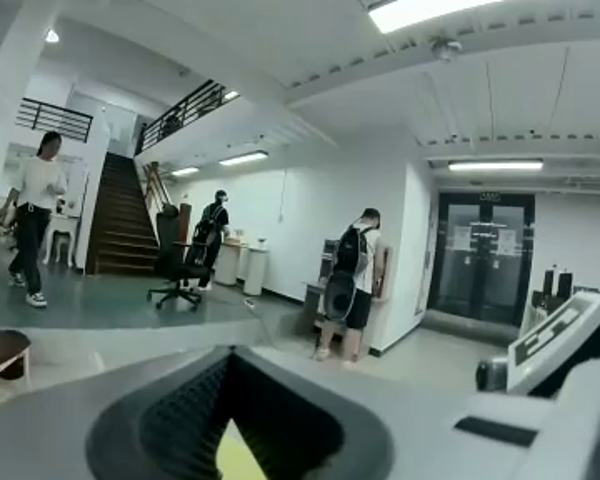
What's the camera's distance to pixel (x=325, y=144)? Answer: 371.2 cm.
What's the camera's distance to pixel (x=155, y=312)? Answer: 207.7 cm.
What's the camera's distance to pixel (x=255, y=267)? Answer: 383.8 cm.
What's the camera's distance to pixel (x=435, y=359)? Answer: 312.7 cm.
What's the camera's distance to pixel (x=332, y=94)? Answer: 228.3 cm.
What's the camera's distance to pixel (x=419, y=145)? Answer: 355.3 cm.
